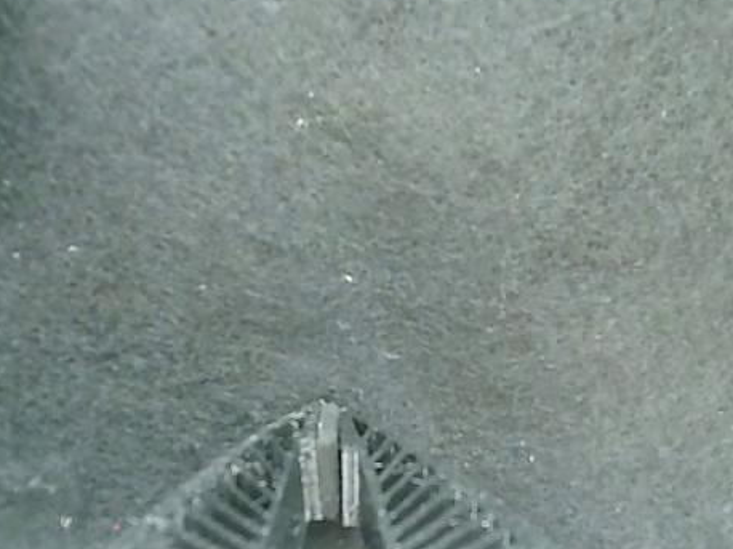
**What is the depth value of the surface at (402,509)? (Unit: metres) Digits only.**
0.099

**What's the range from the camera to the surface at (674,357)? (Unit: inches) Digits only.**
5.9

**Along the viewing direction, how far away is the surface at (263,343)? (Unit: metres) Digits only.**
0.145

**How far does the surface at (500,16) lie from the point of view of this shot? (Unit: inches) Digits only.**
5.6

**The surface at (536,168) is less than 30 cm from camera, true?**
yes

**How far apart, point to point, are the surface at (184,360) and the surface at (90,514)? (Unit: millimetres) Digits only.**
34

